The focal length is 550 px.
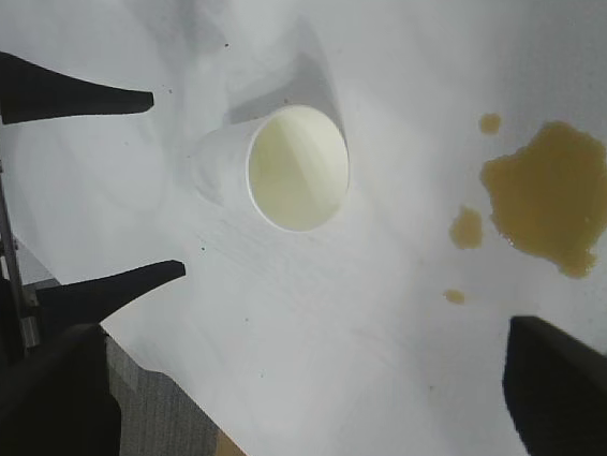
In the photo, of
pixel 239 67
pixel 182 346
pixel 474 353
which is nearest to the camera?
pixel 474 353

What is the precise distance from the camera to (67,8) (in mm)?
484

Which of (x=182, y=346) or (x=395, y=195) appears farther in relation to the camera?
(x=182, y=346)

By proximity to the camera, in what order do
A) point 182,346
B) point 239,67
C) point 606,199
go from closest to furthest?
point 606,199 → point 239,67 → point 182,346

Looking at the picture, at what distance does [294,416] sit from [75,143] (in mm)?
324

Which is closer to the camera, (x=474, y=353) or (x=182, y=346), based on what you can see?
(x=474, y=353)

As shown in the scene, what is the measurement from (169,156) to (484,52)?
0.253 meters

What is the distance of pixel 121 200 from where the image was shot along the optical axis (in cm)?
47.5

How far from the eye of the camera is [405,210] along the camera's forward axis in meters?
0.288

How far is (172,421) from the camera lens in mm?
1784

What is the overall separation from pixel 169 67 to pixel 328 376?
24.5 centimetres

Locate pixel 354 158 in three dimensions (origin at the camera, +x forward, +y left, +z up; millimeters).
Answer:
(305, -28, 39)

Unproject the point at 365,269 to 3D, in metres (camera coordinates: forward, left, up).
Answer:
(0.314, -0.035, -0.024)

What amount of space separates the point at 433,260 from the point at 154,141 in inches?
9.84

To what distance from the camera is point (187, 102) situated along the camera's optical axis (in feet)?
1.294

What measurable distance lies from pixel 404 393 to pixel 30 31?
0.484 meters

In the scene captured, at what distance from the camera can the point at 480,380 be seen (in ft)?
0.913

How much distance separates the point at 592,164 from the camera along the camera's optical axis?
0.741ft

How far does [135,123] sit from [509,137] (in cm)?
30.4

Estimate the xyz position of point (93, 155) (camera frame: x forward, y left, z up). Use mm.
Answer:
(494, 189, 66)

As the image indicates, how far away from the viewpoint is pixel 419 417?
0.307 meters

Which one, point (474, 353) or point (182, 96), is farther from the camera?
point (182, 96)

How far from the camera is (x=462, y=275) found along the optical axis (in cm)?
27.3
